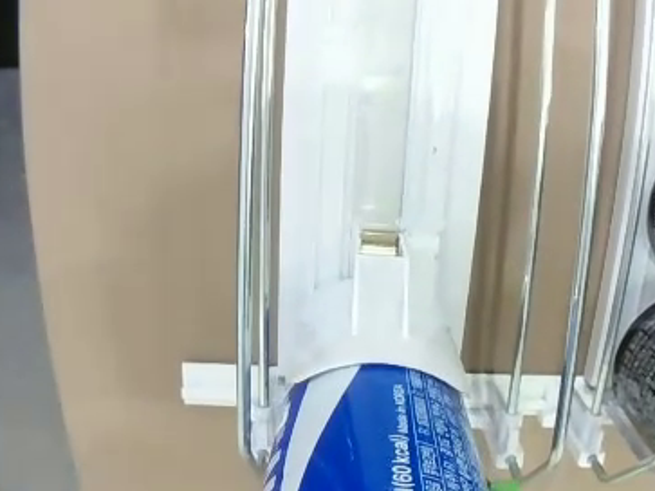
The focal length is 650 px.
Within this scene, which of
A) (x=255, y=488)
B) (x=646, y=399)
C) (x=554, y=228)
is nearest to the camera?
(x=646, y=399)

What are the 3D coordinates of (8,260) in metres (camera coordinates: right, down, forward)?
(-0.632, 0.013, 1.191)

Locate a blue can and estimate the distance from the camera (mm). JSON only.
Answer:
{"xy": [369, 473], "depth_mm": 112}

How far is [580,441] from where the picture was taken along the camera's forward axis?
0.214m

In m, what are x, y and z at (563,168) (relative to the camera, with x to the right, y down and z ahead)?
(0.080, -0.028, 0.212)

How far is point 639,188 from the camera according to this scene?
207 millimetres

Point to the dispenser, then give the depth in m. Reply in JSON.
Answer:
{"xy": [408, 130], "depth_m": 0.206}

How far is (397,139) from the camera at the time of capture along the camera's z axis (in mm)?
208

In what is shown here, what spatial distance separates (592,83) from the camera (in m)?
0.204

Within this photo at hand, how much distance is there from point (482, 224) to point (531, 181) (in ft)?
0.074

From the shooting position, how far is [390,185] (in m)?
0.211

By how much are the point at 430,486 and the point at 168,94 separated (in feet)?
0.508

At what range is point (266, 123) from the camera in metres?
0.208

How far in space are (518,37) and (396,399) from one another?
0.130 meters

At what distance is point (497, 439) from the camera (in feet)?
0.756

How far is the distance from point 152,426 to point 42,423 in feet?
3.961

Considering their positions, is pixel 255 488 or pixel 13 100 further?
pixel 13 100

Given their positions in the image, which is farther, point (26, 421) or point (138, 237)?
point (26, 421)

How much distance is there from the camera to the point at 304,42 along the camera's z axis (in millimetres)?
200
